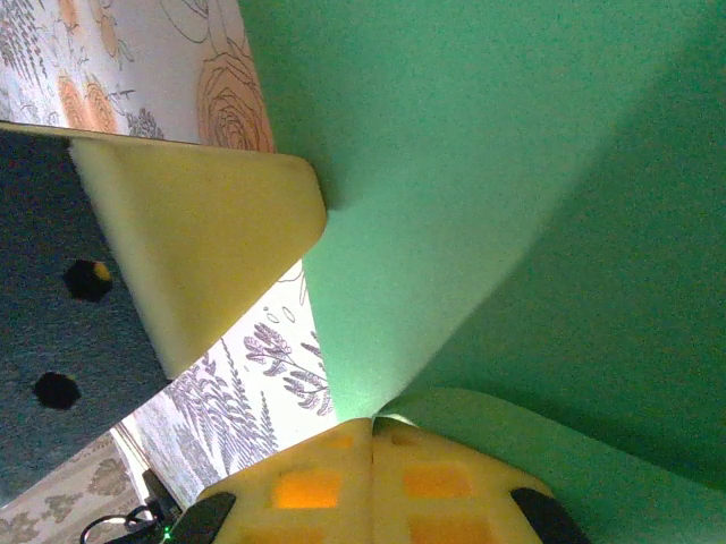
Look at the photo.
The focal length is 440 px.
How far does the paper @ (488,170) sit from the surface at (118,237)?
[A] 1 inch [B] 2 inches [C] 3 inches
[B]
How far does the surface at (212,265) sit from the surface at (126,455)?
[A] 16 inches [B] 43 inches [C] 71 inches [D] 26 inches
[D]
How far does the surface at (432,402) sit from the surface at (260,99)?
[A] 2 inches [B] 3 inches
[B]
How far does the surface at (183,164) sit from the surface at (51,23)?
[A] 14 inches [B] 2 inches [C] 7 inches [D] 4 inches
[C]
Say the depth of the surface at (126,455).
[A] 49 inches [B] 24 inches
[B]
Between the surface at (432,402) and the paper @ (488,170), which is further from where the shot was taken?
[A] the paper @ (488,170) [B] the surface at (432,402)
[B]
